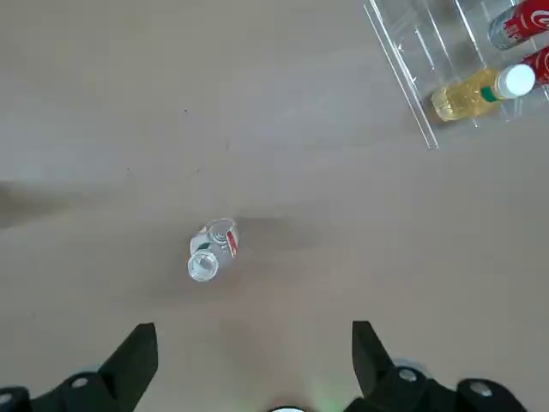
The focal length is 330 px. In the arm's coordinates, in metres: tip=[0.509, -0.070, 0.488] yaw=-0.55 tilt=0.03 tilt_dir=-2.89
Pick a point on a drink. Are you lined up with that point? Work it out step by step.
Drink: pixel (209, 252)
Going straight down, the gripper lands at: (276, 201)
Error right in the picture ~ -0.089 m
Error up in the picture ~ -0.046 m
Picture right, in the arm's axes = (cos(yaw), sin(yaw)) = (cos(-0.55), sin(-0.55)) = (0.853, -0.523)
Picture up, in the arm's axes = (-sin(yaw), cos(yaw)) = (0.523, 0.853)
Move = error right * picture right + error up * picture up = -0.089 * (0.853, -0.523) + (-0.046) * (0.523, 0.853) = (-0.100, 0.007) m
Goal = tip + move = (0.509, -0.070) + (-0.100, 0.007) = (0.409, -0.063) m
Distance to move = sqrt((-0.100)**2 + 0.007**2) = 0.100 m
Lined up (within 0.02 m)? 0.100 >= 0.02, so no
